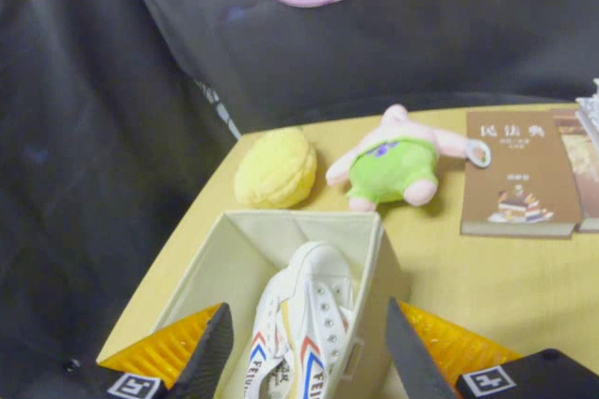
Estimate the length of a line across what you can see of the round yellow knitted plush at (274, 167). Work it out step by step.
Real size ≈ 15.2 cm
Opposite edges: (236, 167), (317, 167)
Apparent size = 317 - 236 = 81 px
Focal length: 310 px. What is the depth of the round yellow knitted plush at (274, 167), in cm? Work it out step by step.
Depth = focal length · real size / apparent size = 310 · 15.2 / 81 = 58.2 cm
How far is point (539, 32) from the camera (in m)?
0.45
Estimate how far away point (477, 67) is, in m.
0.60
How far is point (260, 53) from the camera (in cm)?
76.7
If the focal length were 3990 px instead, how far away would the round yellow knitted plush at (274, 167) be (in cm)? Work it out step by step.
Depth = focal length · real size / apparent size = 3990 · 15.2 / 81 = 748.7 cm
